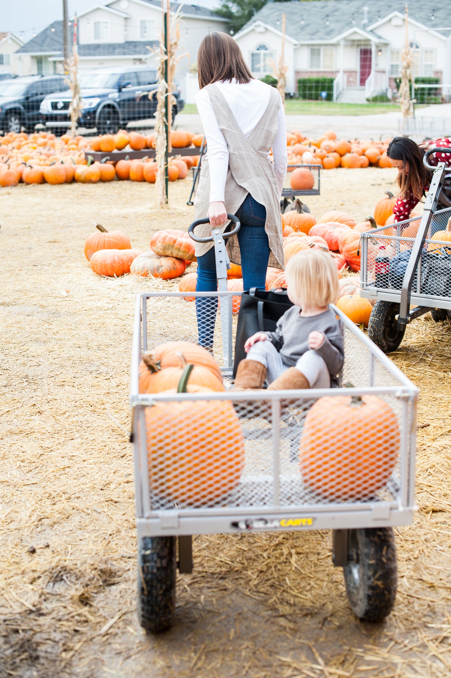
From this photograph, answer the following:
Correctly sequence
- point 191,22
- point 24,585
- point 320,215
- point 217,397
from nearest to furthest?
point 217,397 → point 24,585 → point 320,215 → point 191,22

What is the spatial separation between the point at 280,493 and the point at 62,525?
42.8 inches

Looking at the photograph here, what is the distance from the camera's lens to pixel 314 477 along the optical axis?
196 cm

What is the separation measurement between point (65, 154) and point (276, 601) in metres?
13.4

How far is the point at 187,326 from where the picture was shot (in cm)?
489

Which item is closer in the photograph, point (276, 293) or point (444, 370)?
point (276, 293)

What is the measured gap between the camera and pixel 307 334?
2520 millimetres

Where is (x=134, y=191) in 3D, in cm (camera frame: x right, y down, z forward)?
(-161, -260, 1159)

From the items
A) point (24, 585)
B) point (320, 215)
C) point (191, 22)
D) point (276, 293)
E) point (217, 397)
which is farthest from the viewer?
point (191, 22)

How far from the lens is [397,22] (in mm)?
44125

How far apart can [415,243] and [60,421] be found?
227 centimetres

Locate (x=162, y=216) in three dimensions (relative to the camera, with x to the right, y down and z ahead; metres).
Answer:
(-0.89, -1.71, 9.20)

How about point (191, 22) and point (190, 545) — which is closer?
point (190, 545)

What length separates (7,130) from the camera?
20.8 m

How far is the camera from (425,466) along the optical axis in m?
3.04

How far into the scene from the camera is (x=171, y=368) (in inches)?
91.5

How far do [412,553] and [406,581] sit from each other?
0.17 meters

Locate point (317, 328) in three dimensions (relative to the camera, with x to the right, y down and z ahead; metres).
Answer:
(0.35, -0.04, 2.50)

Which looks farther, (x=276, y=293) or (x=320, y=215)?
(x=320, y=215)

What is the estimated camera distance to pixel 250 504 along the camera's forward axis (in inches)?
78.2

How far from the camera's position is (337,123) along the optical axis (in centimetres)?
2353

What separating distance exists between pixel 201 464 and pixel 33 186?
11.6 meters

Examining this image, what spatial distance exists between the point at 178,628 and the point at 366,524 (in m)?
0.68
